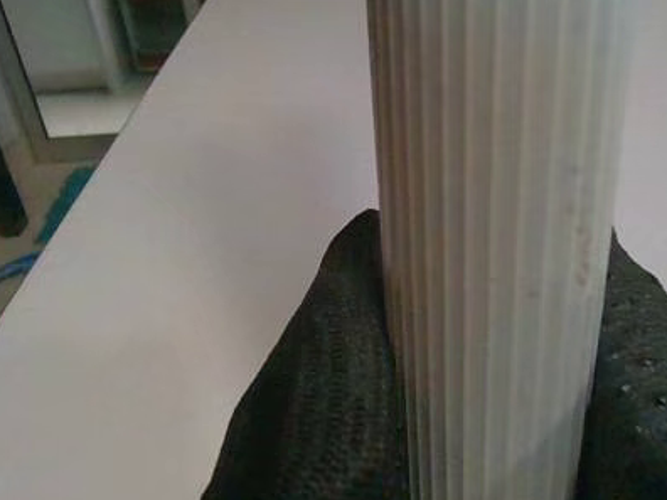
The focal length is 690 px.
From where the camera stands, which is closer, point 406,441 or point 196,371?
point 406,441

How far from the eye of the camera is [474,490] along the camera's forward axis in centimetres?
6.9

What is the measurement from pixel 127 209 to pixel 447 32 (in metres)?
0.279

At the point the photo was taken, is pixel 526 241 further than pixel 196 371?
No

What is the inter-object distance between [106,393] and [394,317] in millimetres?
182

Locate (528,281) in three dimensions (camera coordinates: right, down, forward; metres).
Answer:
(0.017, 0.003, 0.058)

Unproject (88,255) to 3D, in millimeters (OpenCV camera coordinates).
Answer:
(-97, 1, 288)

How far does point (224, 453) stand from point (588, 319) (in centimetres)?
3.4

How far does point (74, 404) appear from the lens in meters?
0.226

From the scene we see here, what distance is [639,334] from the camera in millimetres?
62

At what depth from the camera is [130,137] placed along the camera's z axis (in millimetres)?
374

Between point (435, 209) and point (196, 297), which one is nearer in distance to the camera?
point (435, 209)

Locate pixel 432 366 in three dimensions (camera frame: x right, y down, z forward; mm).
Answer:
(9, 11, 65)

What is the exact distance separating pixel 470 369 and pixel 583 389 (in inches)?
0.44

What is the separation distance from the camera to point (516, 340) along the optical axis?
0.060m

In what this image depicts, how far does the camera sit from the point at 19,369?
24.0 cm

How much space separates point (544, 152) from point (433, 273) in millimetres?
15

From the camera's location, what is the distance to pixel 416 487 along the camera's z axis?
73mm

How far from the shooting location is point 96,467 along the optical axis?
205 mm

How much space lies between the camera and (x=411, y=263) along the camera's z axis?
63mm
